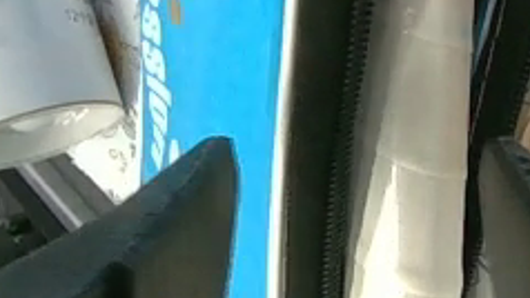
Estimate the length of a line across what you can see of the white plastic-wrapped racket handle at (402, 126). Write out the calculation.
Actual span ≈ 2.0 cm
Opposite edges: (364, 125), (467, 129)
Span in pixels = √((467 − 364)² + (129 − 125)²) = 103 px
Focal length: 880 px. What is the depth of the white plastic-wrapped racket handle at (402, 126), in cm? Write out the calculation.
Distance from the camera = focal length × actual span ÷ span in pixels = 880 × 2.0 ÷ 103 = 17.1 cm
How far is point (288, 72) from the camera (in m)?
0.156
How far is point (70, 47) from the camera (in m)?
0.305
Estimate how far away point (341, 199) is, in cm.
17.2
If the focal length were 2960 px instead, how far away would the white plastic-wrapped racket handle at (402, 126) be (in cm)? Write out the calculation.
Distance from the camera = focal length × actual span ÷ span in pixels = 2960 × 2.0 ÷ 103 = 57.5 cm
